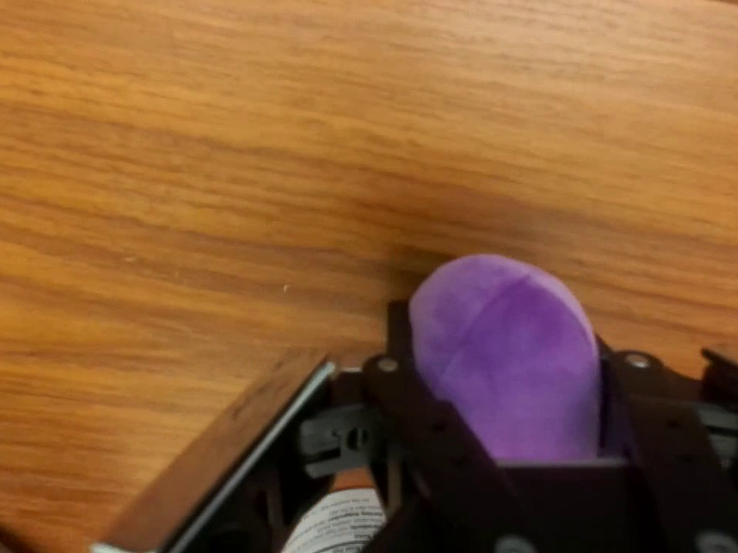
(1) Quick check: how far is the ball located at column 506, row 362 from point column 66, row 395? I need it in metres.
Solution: 0.150m.
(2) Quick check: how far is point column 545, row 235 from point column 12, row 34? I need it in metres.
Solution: 0.163m.
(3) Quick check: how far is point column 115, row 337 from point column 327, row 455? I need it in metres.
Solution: 0.104m.
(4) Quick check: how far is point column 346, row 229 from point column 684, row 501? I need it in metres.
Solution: 0.122m.
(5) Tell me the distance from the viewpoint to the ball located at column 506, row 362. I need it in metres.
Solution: 0.125m.
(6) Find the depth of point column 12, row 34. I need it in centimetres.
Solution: 15.7cm.
